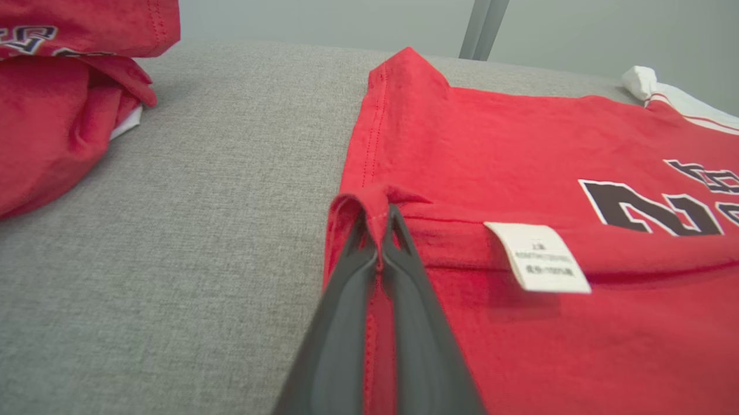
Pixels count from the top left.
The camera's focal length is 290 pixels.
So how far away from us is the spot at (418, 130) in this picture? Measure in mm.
~177 mm.
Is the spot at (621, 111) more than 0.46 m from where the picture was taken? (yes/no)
No.
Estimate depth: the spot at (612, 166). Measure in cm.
~18.1 cm.
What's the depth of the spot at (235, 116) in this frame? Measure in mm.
~186 mm.
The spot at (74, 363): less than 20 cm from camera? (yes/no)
Yes.
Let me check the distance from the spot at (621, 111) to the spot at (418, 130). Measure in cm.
~18.1 cm.
